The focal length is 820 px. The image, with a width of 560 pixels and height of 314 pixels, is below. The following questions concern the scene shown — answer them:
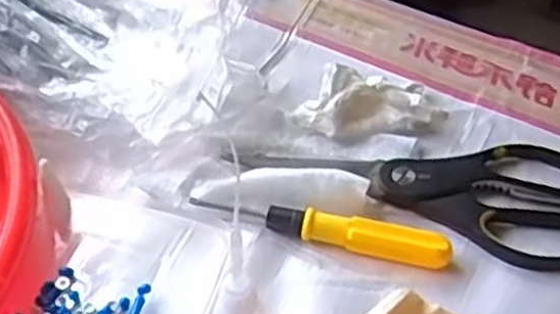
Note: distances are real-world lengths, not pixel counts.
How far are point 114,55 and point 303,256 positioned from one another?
18.8 cm

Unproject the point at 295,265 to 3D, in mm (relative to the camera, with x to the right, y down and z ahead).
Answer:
(8, 59, 448)

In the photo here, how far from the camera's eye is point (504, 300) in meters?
0.434

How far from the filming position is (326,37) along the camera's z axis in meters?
0.582

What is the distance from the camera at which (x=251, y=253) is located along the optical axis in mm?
448

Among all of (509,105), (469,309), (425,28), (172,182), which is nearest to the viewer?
(469,309)

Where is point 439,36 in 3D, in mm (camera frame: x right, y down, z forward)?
(117, -88, 593)

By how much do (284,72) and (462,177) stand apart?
14.6 centimetres

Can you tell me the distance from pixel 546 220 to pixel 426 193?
0.069 meters

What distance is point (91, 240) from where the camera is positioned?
45.1 cm

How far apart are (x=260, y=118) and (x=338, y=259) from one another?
0.374 feet

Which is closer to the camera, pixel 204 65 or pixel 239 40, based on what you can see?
pixel 204 65

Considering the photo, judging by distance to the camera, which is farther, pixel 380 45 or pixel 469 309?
pixel 380 45

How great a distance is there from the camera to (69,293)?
422 mm

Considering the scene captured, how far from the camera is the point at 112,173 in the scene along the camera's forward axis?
0.484 metres

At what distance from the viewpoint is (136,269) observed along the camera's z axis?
439mm

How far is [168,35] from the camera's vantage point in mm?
529

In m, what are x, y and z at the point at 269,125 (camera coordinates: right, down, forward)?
(-0.006, -0.020, 0.518)

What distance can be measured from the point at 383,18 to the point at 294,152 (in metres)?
0.159

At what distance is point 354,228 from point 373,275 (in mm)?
27

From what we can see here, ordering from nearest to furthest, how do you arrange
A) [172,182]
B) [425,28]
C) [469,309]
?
[469,309] → [172,182] → [425,28]

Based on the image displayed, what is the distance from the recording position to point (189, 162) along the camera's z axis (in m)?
0.487
